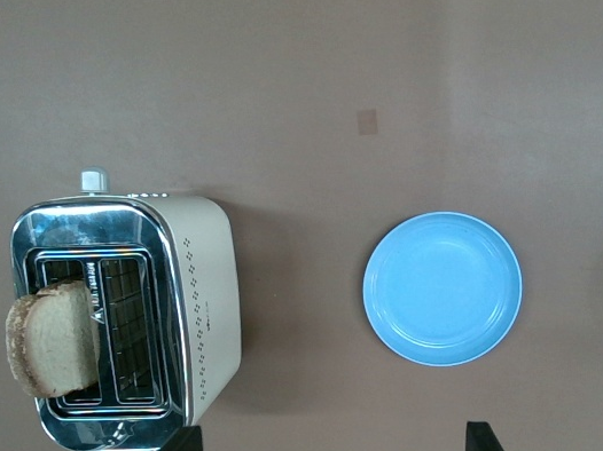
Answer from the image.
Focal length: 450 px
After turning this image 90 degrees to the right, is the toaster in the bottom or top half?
top

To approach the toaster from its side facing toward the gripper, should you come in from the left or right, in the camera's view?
right

